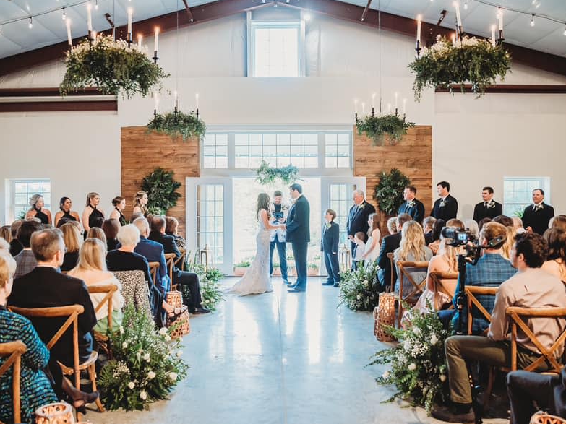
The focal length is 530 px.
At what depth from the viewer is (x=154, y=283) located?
5459mm

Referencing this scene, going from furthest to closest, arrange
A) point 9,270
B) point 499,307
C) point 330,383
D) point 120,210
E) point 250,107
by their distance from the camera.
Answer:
point 250,107 → point 120,210 → point 330,383 → point 499,307 → point 9,270

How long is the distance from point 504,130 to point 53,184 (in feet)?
31.6

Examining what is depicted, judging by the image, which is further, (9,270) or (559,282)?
(559,282)

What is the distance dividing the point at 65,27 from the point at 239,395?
8975 millimetres

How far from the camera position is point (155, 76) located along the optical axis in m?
5.07

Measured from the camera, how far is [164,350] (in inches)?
160

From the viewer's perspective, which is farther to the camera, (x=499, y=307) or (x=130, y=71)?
(x=130, y=71)

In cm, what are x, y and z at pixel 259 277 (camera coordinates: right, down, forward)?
(-39, 107, 871)

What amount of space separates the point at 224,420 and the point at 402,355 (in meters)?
1.42

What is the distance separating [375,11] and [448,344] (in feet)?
30.9

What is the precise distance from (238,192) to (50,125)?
4367mm

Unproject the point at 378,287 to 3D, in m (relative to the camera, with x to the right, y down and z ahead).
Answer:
(1.26, 1.00, 7.09)

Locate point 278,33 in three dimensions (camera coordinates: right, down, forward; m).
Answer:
(-0.10, -3.95, 11.71)

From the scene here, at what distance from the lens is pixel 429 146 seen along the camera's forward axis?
11.2 meters

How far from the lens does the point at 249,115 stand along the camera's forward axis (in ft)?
36.6

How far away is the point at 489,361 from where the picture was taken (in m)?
3.40

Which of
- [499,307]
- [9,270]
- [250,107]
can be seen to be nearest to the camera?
[9,270]

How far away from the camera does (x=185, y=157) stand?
36.6 ft

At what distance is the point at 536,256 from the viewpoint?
3.23 m

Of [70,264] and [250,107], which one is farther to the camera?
[250,107]

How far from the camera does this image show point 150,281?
16.5 ft

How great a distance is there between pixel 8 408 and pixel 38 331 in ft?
2.53
